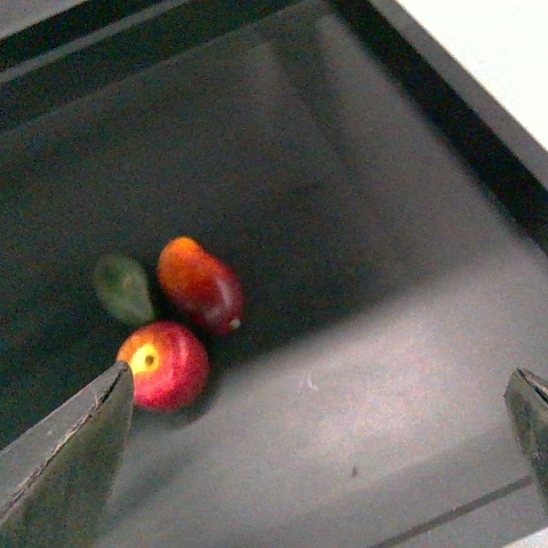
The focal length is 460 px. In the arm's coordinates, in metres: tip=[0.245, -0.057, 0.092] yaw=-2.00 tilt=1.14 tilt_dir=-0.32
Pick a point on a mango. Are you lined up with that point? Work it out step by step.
Mango: pixel (200, 283)
Going straight down, the gripper lands at: (375, 532)
Gap right in the picture: about -0.139 m
Gap up in the picture: about 0.198 m
Picture right, in the arm's axes = (cos(yaw), sin(yaw)) = (cos(-2.00), sin(-2.00)) = (-0.416, -0.909)
Picture up, in the arm's axes = (-sin(yaw), cos(yaw)) = (0.909, -0.416)
Move = gap right * picture right + gap up * picture up = -0.139 * (-0.416, -0.909) + 0.198 * (0.909, -0.416) = (0.238, 0.044) m
Goal = tip + move = (0.245, -0.057) + (0.238, 0.044) = (0.483, -0.013) m
Length of the move = sqrt(0.238^2 + 0.044^2) = 0.242 m
Lined up (within 0.02 m)? 0.242 >= 0.02, so no
